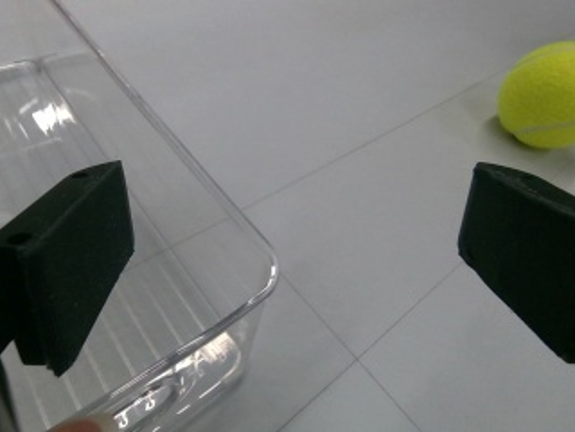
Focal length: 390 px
Where along the depth axis is pixel (x=408, y=20), counting from the camera? Measure in metres. No need to be exact.
Answer:
0.39 metres
Quick one: depth of pixel (x=451, y=24)? Measure in metres. No need to be exact.
Answer:
0.40 metres
Which sits in front relative to the camera, pixel (x=168, y=220) or pixel (x=169, y=319)?
Answer:
Pixel (x=169, y=319)
